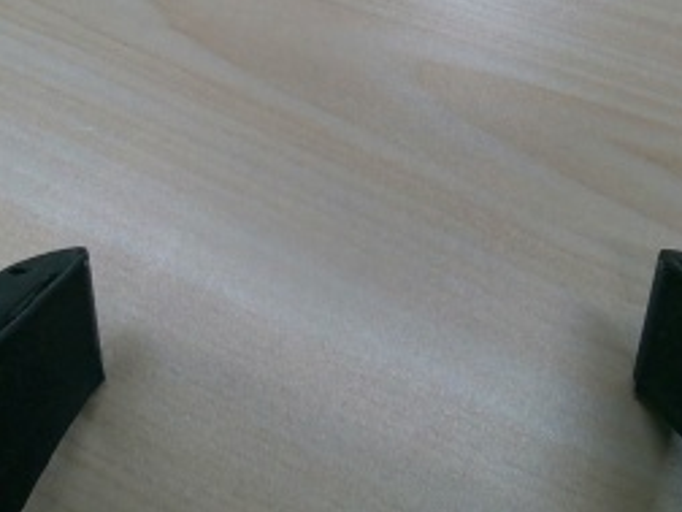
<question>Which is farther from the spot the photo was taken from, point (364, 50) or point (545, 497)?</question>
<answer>point (364, 50)</answer>
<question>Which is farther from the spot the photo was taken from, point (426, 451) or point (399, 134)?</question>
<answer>point (399, 134)</answer>
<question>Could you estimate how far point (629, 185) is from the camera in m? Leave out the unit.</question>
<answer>0.118</answer>
